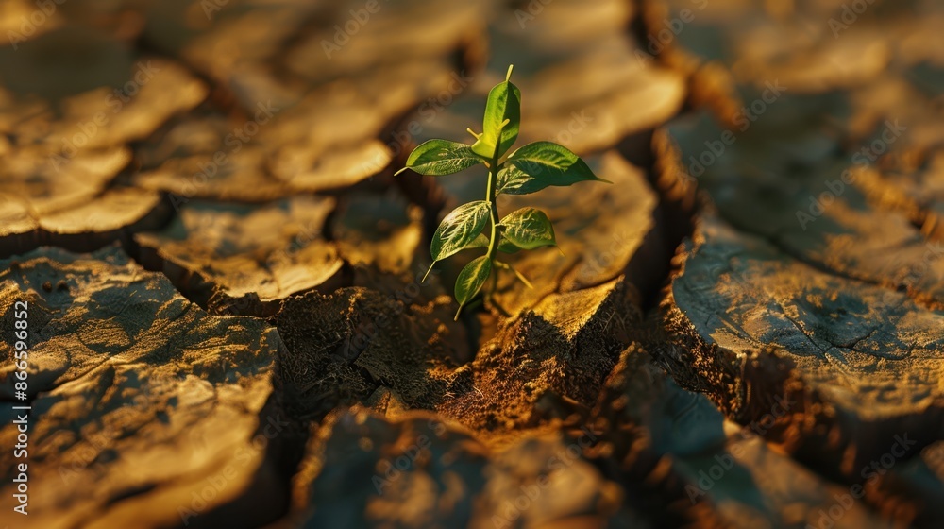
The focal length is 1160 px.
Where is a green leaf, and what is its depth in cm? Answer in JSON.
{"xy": [542, 169], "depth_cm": 32.4}
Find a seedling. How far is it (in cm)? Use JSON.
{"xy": [500, 181], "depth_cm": 33.4}
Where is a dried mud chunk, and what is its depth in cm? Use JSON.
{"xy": [247, 249], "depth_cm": 37.9}
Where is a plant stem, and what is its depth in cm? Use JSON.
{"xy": [493, 196], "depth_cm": 33.1}
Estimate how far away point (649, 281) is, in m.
0.36
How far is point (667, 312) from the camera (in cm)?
34.3
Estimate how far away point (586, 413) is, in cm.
30.7
